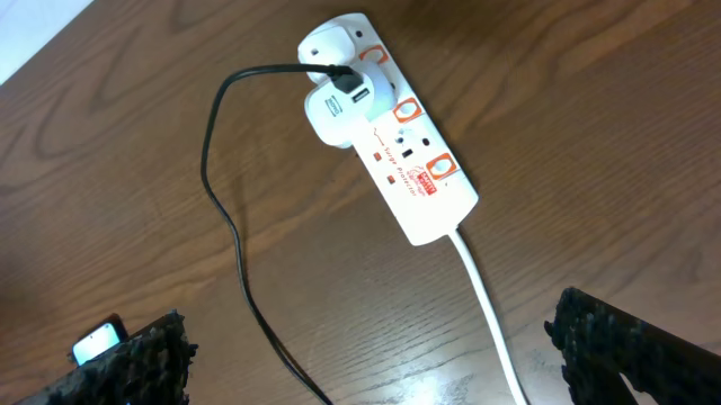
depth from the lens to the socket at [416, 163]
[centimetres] 29.4cm
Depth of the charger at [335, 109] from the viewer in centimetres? 27.8cm
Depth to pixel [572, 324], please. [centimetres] 8.5cm
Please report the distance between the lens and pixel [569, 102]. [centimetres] 28.7cm
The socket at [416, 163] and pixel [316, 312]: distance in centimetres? 16.9cm
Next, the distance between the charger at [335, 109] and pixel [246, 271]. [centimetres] 19.0cm
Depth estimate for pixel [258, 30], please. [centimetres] 36.0cm
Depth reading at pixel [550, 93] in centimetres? 29.1cm
